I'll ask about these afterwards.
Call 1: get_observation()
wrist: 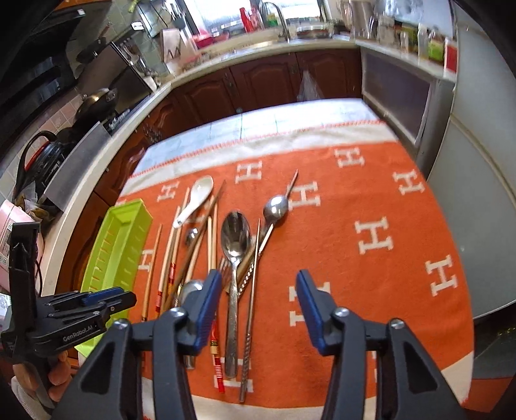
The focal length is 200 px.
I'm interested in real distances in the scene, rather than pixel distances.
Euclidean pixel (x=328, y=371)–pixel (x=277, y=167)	299 mm.
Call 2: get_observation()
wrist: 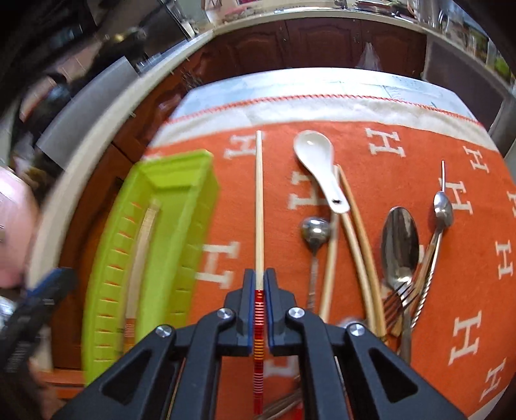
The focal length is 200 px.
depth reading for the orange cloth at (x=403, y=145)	177 mm.
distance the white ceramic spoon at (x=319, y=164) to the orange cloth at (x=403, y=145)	119 mm.
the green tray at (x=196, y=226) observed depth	169 mm.
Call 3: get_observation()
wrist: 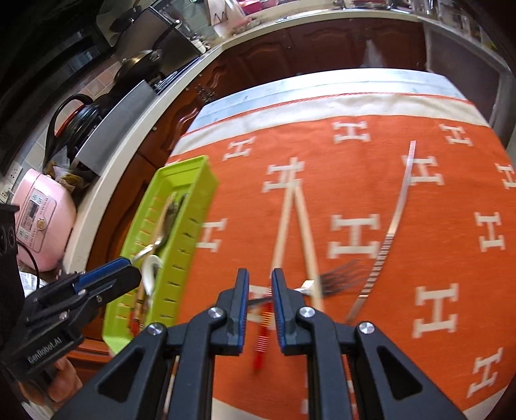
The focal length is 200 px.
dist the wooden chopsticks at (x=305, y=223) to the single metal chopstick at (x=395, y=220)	91 mm.
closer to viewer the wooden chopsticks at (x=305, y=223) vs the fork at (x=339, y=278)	The fork.
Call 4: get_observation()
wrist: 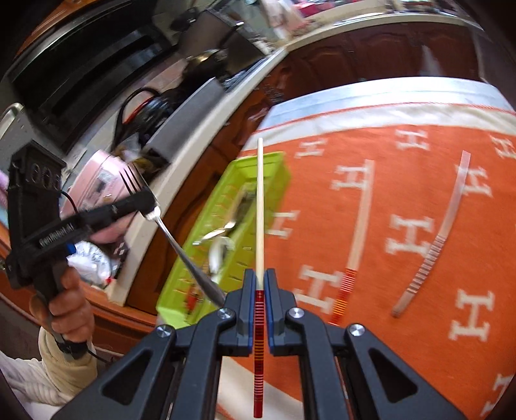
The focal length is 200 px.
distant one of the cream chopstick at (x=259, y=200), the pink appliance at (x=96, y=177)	The pink appliance.
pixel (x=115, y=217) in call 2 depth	185 mm.
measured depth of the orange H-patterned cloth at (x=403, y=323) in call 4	122 mm.
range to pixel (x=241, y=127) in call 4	599 mm.
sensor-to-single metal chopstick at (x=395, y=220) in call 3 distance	156 mm.
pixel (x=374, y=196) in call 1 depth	242 mm.
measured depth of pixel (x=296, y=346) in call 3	65 mm.
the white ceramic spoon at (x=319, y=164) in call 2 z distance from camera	183 mm.
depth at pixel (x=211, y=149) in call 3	338 mm.
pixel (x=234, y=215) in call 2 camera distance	194 mm.
